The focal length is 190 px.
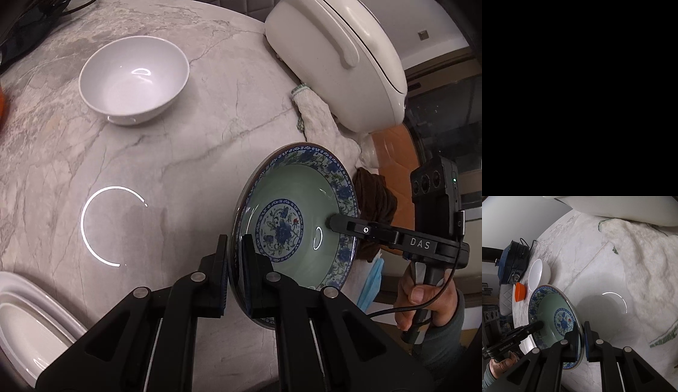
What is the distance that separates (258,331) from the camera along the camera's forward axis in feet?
0.650

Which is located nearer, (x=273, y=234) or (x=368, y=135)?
(x=273, y=234)

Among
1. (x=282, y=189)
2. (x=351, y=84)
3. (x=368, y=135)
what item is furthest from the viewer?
(x=368, y=135)

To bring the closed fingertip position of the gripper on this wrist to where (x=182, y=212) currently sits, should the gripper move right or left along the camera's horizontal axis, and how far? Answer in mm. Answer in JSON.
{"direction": "left", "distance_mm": 52}

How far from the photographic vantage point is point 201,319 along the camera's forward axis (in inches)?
6.73

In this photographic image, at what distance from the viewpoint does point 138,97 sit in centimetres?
17.1

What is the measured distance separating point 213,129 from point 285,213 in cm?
12.8

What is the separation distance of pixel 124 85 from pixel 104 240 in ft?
0.572

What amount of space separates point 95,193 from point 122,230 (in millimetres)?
46

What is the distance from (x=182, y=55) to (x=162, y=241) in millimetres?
188

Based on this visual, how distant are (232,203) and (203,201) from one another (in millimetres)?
34

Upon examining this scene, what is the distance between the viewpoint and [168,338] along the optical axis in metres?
0.043

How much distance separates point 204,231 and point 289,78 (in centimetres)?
30.4

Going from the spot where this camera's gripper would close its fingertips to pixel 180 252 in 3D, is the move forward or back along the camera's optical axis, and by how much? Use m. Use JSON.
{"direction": "forward", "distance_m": 0.044}

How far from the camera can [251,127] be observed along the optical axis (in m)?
0.232

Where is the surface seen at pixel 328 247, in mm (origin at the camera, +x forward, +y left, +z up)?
(153, -86, -47)

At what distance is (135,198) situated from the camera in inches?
6.36

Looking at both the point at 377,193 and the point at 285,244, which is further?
the point at 377,193

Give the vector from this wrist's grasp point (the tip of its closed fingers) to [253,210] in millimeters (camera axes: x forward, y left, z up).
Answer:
(3, -13, 24)

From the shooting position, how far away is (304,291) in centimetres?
7.0

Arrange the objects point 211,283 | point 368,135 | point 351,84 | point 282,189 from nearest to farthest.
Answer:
point 211,283 < point 282,189 < point 351,84 < point 368,135

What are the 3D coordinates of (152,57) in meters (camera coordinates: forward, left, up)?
(0.159, 0.097, 0.162)

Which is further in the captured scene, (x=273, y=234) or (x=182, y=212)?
(x=182, y=212)

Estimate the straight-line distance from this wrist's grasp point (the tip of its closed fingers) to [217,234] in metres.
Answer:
0.066

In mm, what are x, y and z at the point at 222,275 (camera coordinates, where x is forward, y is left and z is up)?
(82, 6, -37)

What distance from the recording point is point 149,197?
0.551 feet

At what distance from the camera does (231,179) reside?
209mm
